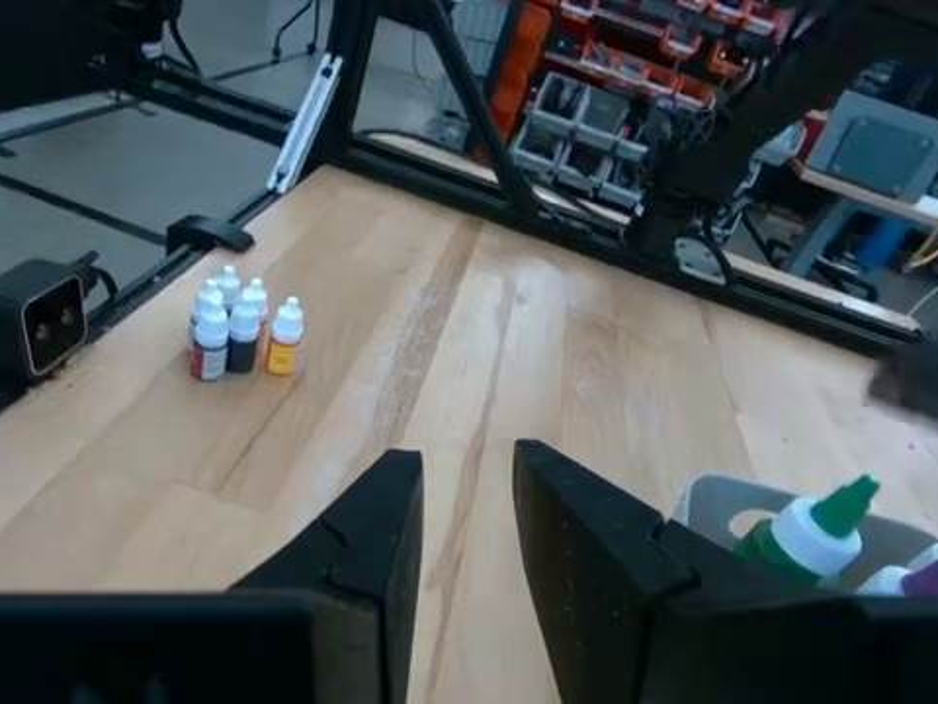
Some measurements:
<question>What's the remaining forward stroke to the white cap at (x=290, y=319)? [cm] Number only.</question>
<answer>25.6</answer>
<question>what's the side-to-side gap from the fingers to the white cap at (x=290, y=319)
[cm]</question>
<answer>left by 7.9</answer>
